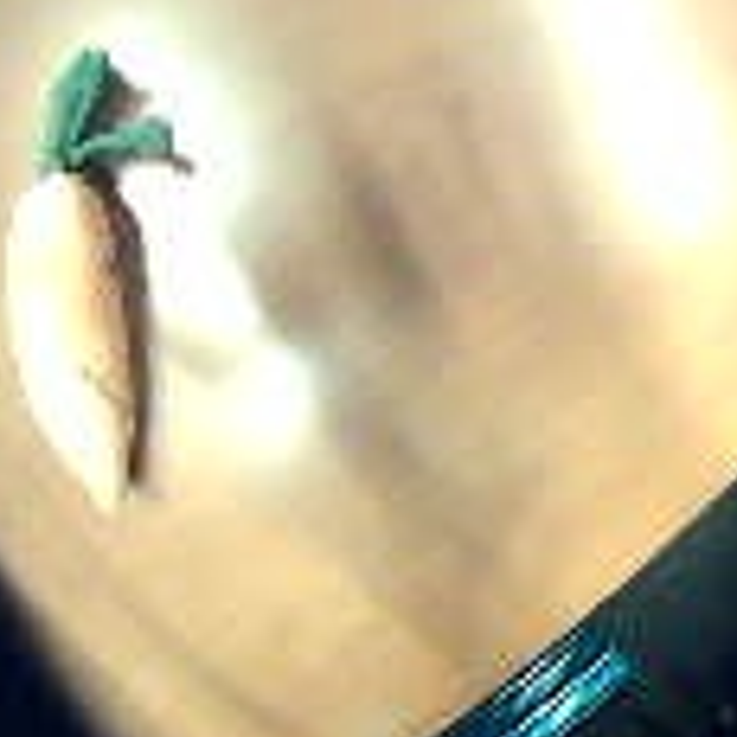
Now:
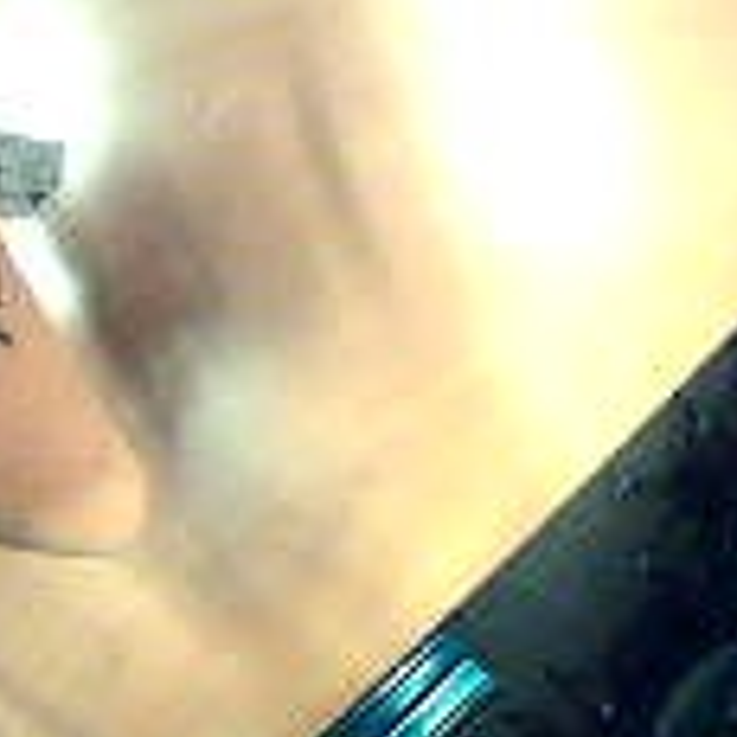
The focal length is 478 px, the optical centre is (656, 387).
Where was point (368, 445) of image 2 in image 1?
[534, 443]
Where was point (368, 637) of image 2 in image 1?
[525, 621]
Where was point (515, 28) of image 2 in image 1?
[651, 53]
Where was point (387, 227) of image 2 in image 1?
[551, 244]
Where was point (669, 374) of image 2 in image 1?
out of view
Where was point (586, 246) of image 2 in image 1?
[731, 255]
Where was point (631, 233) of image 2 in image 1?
out of view
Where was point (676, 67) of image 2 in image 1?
out of view
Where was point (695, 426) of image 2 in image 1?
out of view
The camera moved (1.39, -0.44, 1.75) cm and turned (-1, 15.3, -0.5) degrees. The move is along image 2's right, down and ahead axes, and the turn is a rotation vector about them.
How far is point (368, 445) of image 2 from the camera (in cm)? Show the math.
In image 1: (534, 443)
Lens distortion: too large to triangulate
Depth ≈ 25.8 cm
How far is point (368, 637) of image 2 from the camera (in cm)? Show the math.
In image 1: (525, 621)
Lens distortion: too large to triangulate
Depth ≈ 27.4 cm
